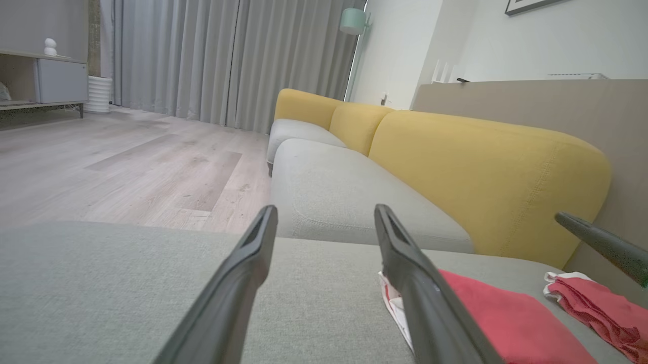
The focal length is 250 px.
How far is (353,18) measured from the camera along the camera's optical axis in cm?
271.5

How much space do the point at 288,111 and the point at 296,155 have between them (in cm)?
178.9

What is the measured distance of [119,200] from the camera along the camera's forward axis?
1.050 meters

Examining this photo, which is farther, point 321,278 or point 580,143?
point 580,143

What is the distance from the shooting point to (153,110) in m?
3.141

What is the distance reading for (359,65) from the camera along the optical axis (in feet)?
10.185

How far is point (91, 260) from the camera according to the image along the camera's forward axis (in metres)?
0.266

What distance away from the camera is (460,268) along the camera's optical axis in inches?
16.68

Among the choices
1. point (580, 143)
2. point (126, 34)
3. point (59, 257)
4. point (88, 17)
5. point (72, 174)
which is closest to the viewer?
point (59, 257)

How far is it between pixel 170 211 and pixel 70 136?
4.375 ft

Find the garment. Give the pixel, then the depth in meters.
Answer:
[496,319], 0.251 meters

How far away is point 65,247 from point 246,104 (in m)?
3.387

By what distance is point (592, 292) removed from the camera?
1.198ft

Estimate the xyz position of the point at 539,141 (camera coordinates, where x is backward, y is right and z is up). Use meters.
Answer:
(-0.644, 0.582, 0.138)

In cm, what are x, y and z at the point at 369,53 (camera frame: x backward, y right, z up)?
(-281.1, 52.7, 160.0)

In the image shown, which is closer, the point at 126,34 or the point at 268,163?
the point at 268,163

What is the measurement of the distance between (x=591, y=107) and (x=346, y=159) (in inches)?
34.19

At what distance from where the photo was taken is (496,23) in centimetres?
147.6
